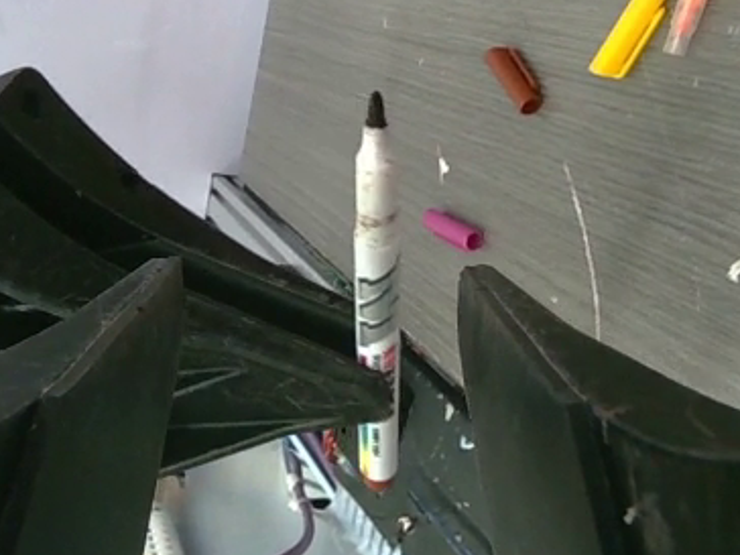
How far must the end effector move forward until its tips are level with the magenta cap @ (466, 236) in m? 0.156 m
State the distance between the gripper fingertips and the yellow cap @ (647, 7). In m, please. 0.221 m
Is the gripper currently to the right of the magenta cap @ (466, 236), so that it must move left? no
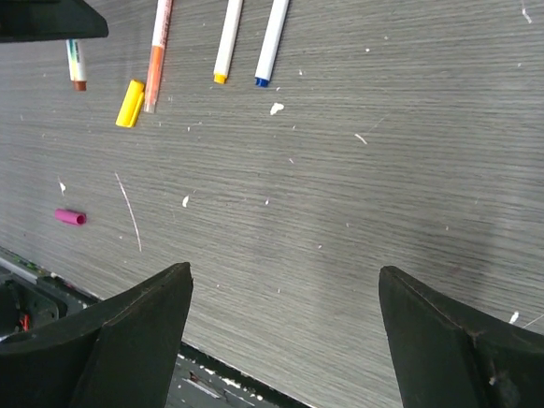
How far must the end effector move forward until its tips are level with the orange pen @ (158, 61) in m? 0.212 m
State the distance between the gripper fingertips and the yellow cap @ (136, 94). In m, please. 0.245 m
Is the gripper currently to the right of the orange pen @ (158, 61), so that it must move left? yes
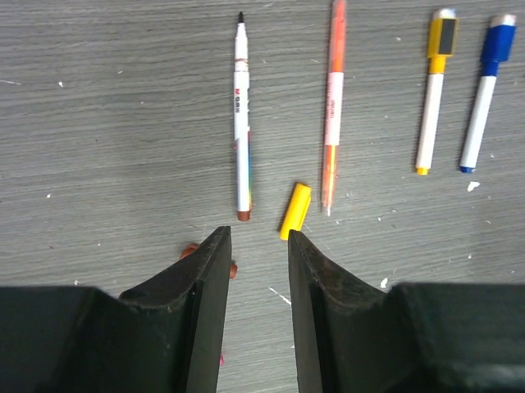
How far must the end effector move forward until its tips are level with the thin white pen @ (241, 74) in m? 0.108 m
State the distance between the gripper fingertips and the small brown cap @ (243, 216). In m, please. 0.077 m
Is the gripper currently to the right of the orange-cored pen @ (338, 33), so that it must move left? no
